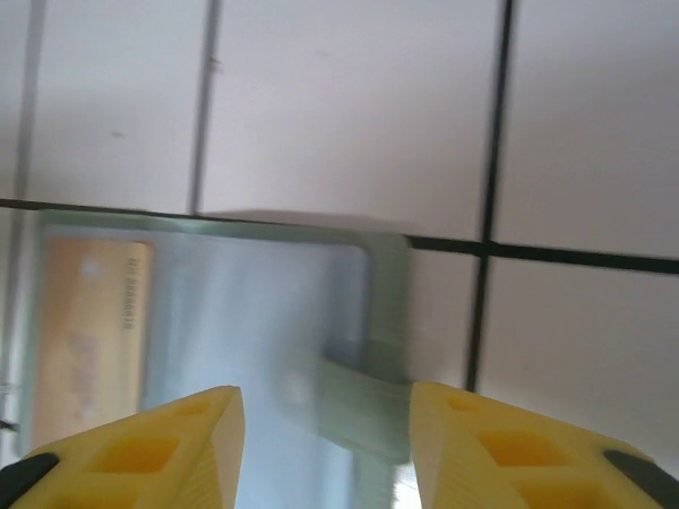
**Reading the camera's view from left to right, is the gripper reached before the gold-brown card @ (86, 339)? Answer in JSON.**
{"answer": "no"}

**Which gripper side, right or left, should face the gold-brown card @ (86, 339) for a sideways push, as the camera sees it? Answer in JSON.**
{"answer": "left"}

